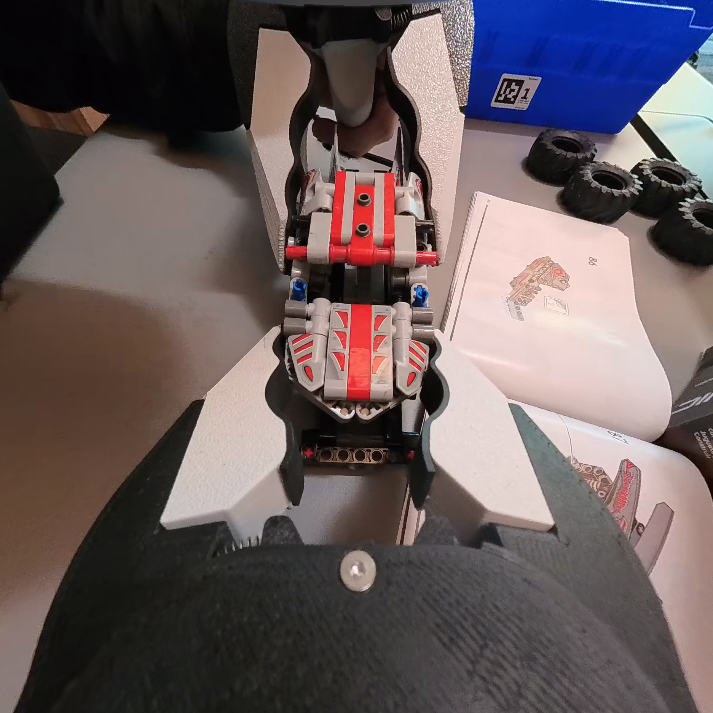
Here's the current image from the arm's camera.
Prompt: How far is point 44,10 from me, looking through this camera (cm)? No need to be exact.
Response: 22 cm.

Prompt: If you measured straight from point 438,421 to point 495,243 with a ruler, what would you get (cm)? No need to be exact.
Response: 22 cm.

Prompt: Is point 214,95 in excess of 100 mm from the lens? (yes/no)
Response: Yes.

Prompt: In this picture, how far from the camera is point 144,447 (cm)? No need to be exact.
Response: 16 cm.

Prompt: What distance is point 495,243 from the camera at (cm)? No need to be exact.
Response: 25 cm.

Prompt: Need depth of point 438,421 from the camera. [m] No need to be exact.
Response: 0.08 m.

